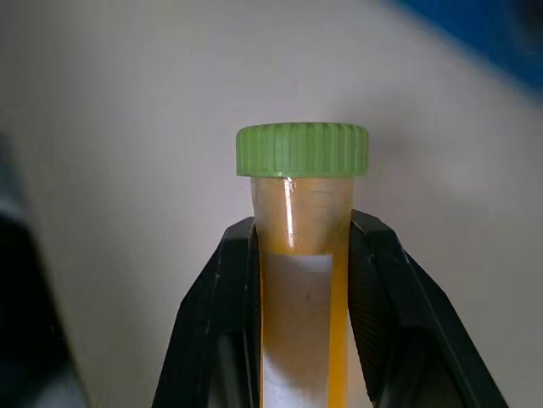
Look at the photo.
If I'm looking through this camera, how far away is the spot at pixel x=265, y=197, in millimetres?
82
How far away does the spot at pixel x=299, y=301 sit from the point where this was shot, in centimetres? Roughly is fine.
8
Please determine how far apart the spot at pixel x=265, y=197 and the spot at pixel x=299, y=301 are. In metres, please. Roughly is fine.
0.03
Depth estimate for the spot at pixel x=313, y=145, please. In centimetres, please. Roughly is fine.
8
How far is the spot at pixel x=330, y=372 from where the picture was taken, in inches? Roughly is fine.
3
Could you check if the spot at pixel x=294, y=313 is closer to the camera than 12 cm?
yes
